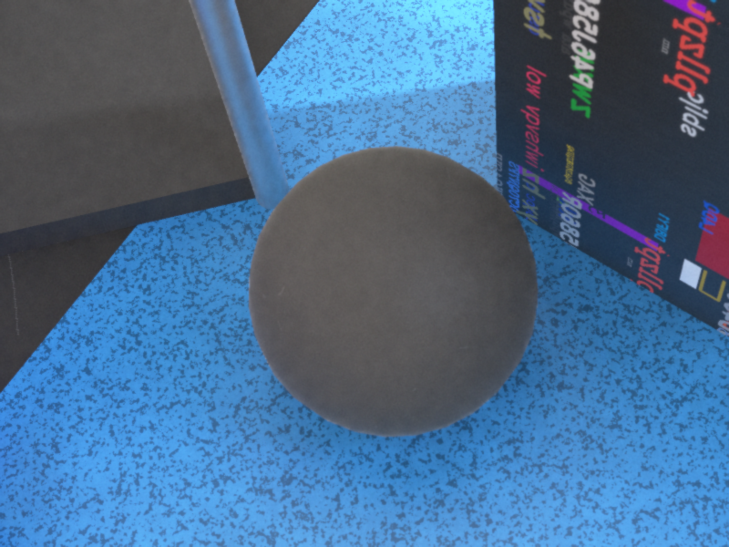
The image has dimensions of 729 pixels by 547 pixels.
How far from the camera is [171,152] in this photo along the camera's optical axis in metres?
0.35

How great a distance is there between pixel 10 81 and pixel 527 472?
18.3cm

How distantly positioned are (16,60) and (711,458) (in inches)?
8.66

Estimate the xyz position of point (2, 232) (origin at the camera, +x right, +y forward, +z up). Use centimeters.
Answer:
(-9.7, 34.7, 1.1)

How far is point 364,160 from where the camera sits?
287 mm

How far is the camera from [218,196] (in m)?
0.35

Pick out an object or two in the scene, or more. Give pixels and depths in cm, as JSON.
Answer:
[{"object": "ball", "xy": [393, 291], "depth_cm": 26.8}]

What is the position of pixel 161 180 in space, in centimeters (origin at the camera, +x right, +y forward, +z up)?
(-5.4, 35.0, 2.5)

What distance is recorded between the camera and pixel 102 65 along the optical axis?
1.213ft

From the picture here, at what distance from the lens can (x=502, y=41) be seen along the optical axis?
28.4 cm

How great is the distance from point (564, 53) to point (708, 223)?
5.1 cm

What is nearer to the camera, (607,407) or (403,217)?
(403,217)

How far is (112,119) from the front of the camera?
1.183 feet

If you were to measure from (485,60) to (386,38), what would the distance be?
30 millimetres

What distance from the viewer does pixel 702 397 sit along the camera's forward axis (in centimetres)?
31.7

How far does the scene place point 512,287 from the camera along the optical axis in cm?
28.0

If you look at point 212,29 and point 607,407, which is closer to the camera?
point 212,29

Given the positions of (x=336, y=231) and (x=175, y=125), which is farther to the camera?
(x=175, y=125)
